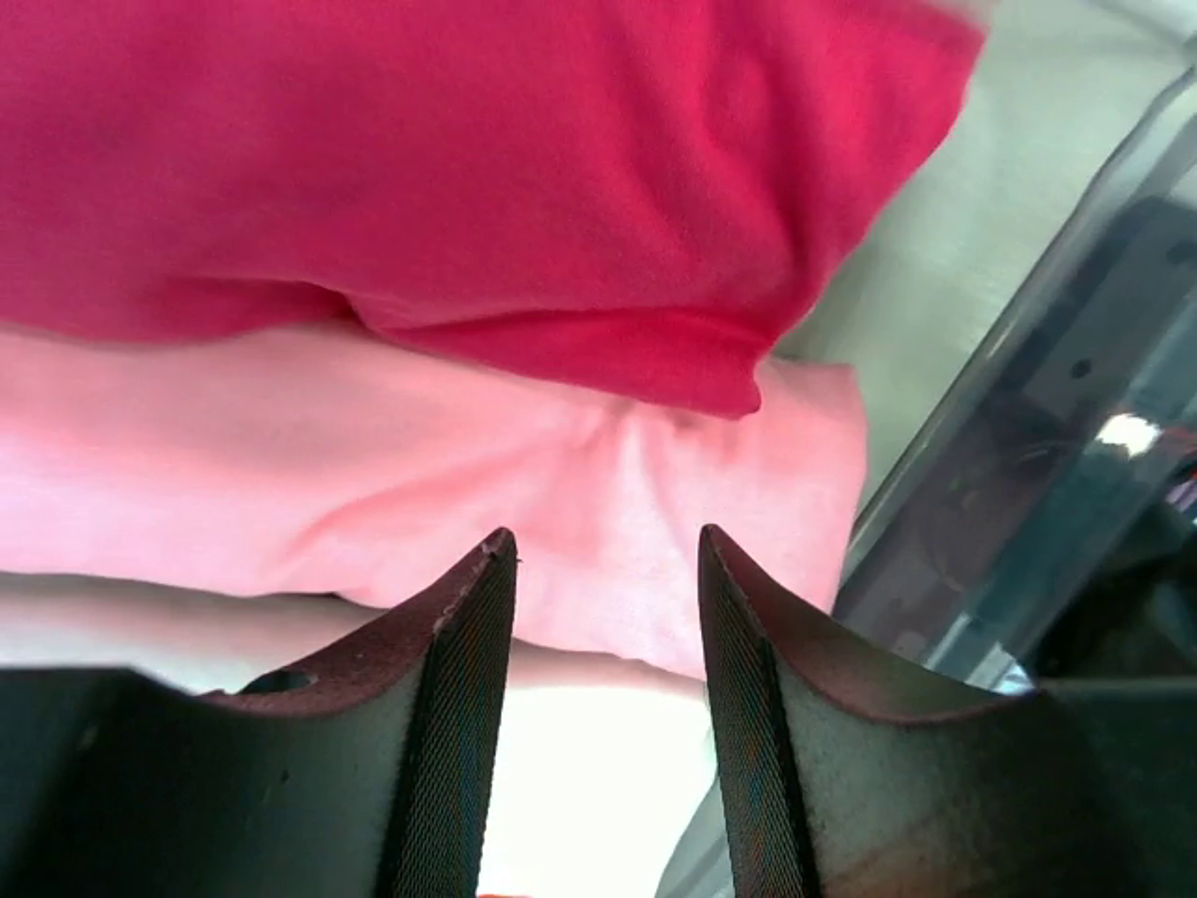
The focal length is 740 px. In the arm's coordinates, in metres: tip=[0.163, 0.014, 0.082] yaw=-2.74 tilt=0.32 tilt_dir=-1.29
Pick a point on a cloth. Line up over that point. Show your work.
Cloth: pixel (601, 195)
Where the gripper would land: (595, 423)
Gap right in the picture ≈ 0.001 m
Gap up in the picture ≈ 0.065 m
Picture right, in the arm's axes = (cos(yaw), sin(yaw)) = (cos(-2.74), sin(-2.74)) = (-0.920, -0.391)
Picture up, in the arm's axes = (-sin(yaw), cos(yaw)) = (0.391, -0.920)
Move = gap right × picture right + gap up × picture up = 0.001 × (-0.920, -0.391) + 0.065 × (0.391, -0.920) = (0.024, -0.060) m
Goal = tip + move = (0.163, 0.014) + (0.024, -0.060) = (0.187, -0.046) m
Length of the move = √(0.024² + (-0.060)²) = 0.065 m
Lined up before the move (within 0.02 m)? 0.065 ≥ 0.02, so no
